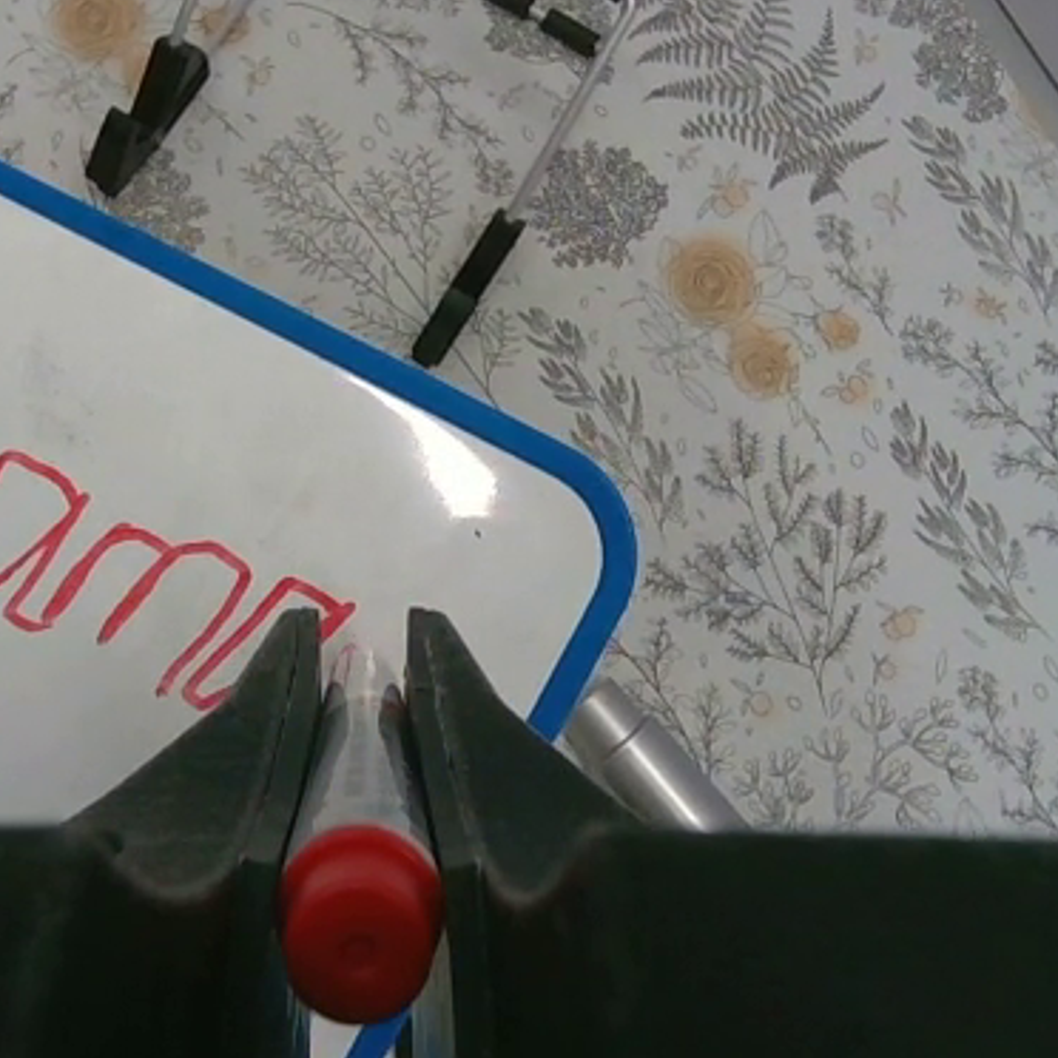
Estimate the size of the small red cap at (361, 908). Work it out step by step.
Actual size ≈ 1.1 cm
Opposite edges: (361, 826), (361, 1022)
Apparent size = 1022 − 826 = 196 px
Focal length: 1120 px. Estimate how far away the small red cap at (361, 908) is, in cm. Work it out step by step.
Depth = focal length × actual size / apparent size = 1120 × 1.1 / 196 = 6.3 cm
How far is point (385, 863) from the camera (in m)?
0.068
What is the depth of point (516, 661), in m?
0.196
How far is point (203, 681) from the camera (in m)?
0.203
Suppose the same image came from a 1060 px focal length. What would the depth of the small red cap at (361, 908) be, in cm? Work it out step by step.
Depth = focal length × actual size / apparent size = 1060 × 1.1 / 196 = 5.9 cm
